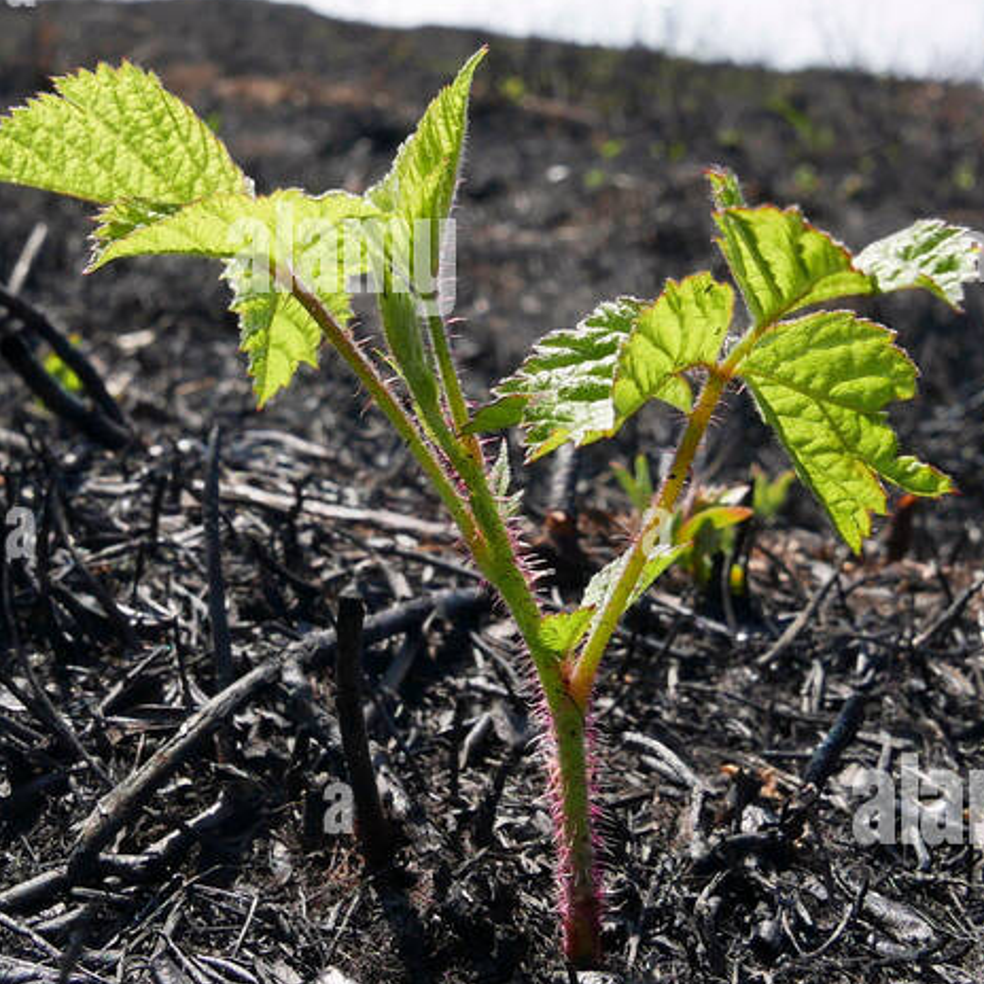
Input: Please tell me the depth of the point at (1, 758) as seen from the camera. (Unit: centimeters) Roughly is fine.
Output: 29
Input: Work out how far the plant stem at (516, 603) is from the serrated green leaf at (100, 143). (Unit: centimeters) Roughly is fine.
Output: 8
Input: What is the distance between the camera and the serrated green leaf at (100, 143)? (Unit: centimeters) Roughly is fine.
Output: 21
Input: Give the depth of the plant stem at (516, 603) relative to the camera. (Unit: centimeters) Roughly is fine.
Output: 22
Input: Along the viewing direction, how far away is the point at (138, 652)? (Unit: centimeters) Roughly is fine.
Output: 32
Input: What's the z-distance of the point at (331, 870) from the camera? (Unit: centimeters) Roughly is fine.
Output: 27
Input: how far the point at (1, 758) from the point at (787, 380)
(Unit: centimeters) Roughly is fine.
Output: 16
